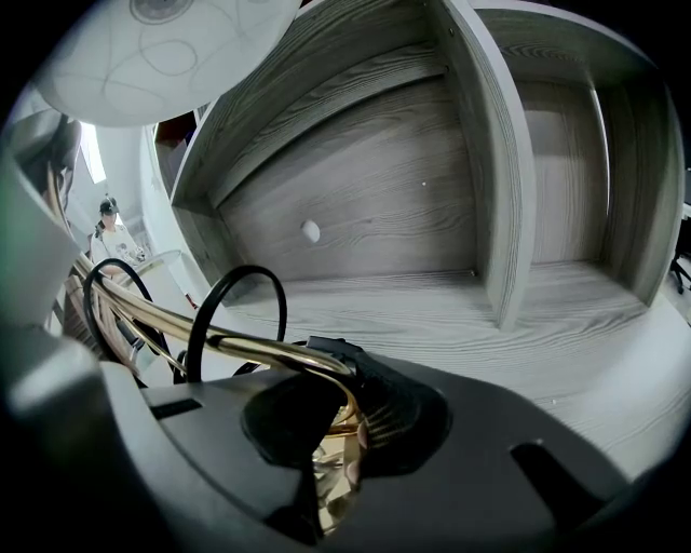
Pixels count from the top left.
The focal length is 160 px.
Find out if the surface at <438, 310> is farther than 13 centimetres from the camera yes
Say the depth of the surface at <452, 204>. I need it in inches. Estimated at 7.5 inches.
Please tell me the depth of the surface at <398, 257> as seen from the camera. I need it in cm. 26.7 centimetres, roughly.
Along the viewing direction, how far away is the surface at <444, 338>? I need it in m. Close to 0.142 metres.
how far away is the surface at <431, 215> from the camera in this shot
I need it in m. Maybe 0.212 metres.
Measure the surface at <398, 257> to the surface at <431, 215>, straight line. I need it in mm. Approximately 86 millimetres.
